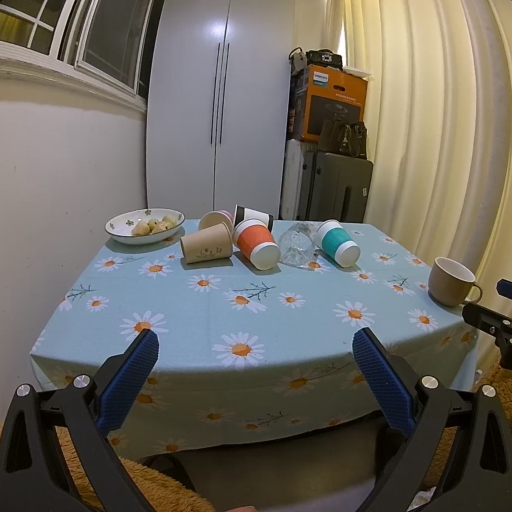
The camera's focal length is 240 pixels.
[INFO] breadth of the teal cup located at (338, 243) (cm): 6
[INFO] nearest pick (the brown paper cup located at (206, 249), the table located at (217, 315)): table
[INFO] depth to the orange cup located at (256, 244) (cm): 43
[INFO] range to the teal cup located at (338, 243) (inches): 19
